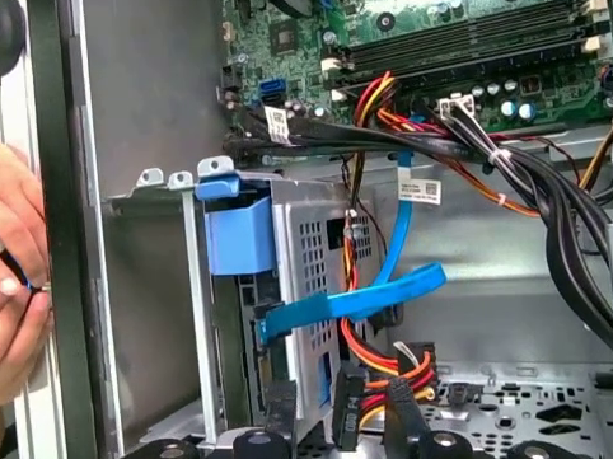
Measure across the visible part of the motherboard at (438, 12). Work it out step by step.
Real size ~ 24.6 cm
Opposite edges: (223, 12), (609, 12)
Apparent size = 609 - 223 = 386 px
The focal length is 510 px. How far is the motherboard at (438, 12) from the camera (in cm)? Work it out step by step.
Distance = focal length * real size / apparent size = 510 * 24.6 / 386 = 32.5 cm
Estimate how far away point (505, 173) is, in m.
0.229
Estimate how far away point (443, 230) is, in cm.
32.3
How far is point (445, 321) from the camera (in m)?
0.323
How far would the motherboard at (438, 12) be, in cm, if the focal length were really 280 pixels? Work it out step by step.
Distance = focal length * real size / apparent size = 280 * 24.6 / 386 = 17.8 cm
